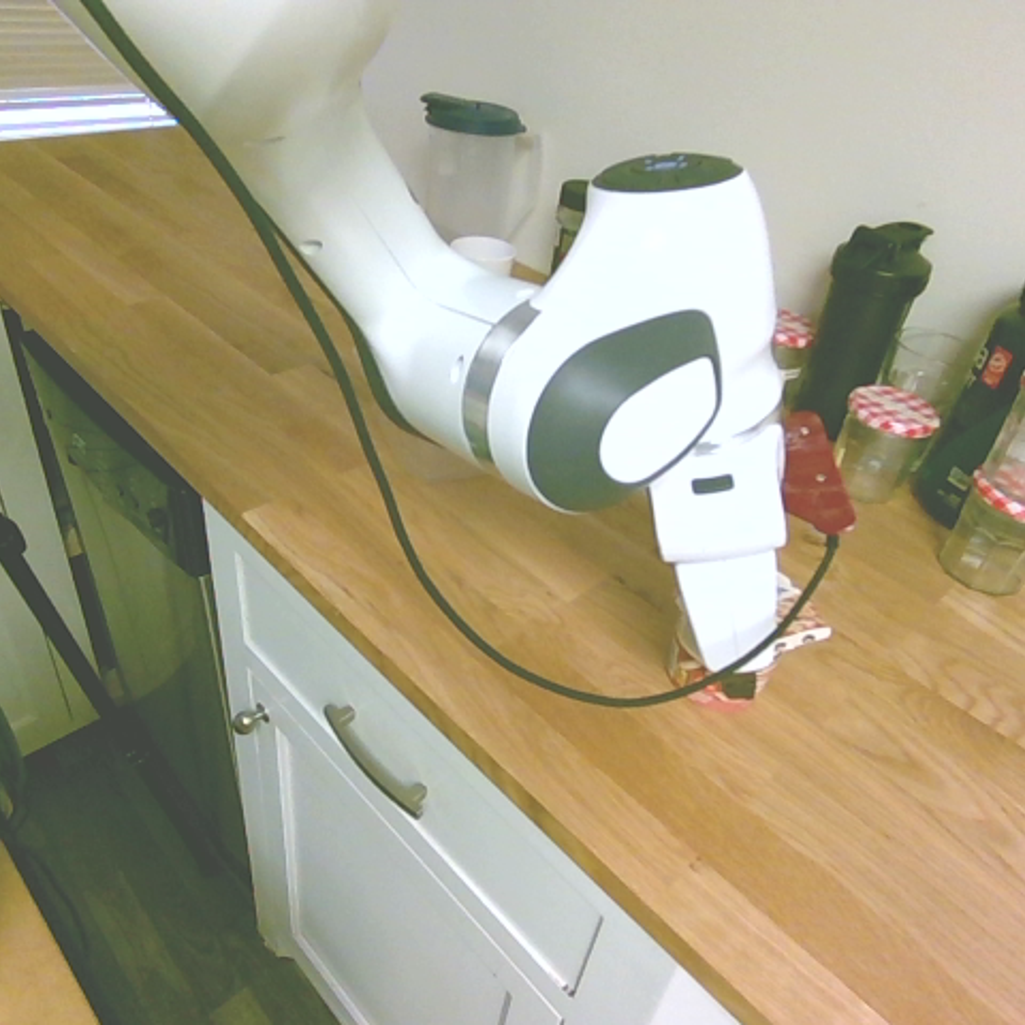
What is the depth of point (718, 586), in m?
0.431
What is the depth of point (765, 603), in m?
0.429
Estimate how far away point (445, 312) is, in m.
0.412
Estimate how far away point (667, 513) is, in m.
0.433
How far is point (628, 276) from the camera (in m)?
0.362
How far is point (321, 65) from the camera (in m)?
0.247
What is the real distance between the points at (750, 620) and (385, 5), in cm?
32.3
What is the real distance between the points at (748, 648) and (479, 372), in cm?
20.7
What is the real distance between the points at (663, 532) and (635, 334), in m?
0.116
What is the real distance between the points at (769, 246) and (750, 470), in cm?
10.9
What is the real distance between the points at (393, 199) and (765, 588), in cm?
26.2
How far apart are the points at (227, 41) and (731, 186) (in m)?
0.225
